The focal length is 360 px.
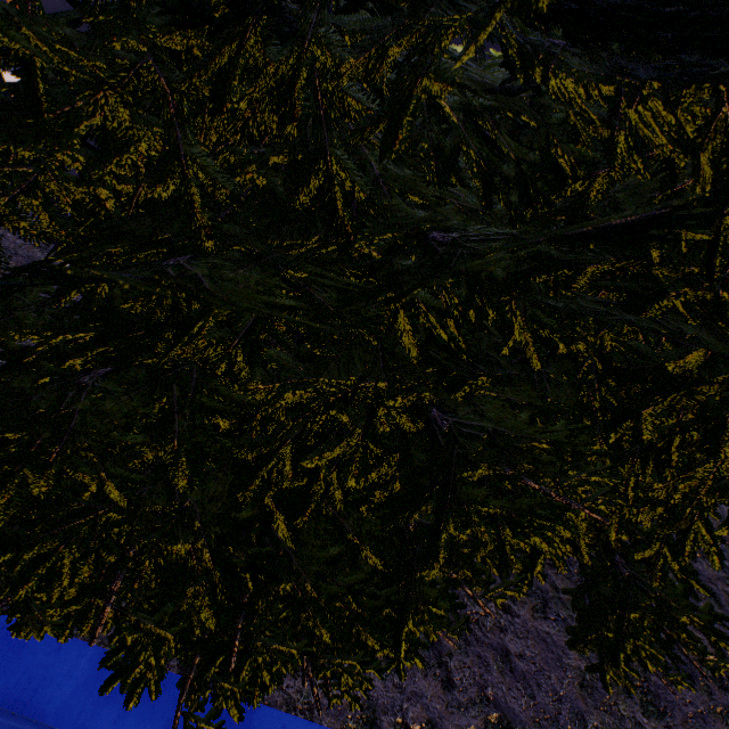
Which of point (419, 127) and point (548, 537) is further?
point (419, 127)

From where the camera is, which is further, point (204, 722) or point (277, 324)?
point (204, 722)

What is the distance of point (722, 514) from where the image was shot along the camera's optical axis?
504 centimetres

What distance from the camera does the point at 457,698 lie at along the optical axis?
131 inches

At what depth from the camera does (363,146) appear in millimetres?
1576

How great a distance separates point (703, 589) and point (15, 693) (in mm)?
5716

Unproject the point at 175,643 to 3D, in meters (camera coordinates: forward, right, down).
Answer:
(1.15, -0.59, 0.88)

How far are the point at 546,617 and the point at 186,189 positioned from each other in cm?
490

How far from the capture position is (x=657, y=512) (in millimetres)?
3199

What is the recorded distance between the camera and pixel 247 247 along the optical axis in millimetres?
1145

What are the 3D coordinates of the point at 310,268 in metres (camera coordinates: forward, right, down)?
(1.03, -0.15, -0.27)

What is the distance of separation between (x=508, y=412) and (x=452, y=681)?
3.25 metres

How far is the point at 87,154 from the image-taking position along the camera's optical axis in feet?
4.94

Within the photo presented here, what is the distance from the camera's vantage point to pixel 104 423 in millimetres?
1240

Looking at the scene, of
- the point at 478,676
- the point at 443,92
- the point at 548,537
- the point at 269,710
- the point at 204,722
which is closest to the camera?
the point at 443,92

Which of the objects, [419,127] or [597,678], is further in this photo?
[597,678]

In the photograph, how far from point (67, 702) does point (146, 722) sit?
646 mm

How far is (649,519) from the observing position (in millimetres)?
3160

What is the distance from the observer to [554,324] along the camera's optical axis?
1876mm

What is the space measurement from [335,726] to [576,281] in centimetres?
391

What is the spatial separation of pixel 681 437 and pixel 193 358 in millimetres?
3124

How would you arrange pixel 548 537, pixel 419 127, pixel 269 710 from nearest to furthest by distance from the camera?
pixel 548 537
pixel 419 127
pixel 269 710

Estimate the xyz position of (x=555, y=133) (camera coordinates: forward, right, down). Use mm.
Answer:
(1998, 1046, -1264)
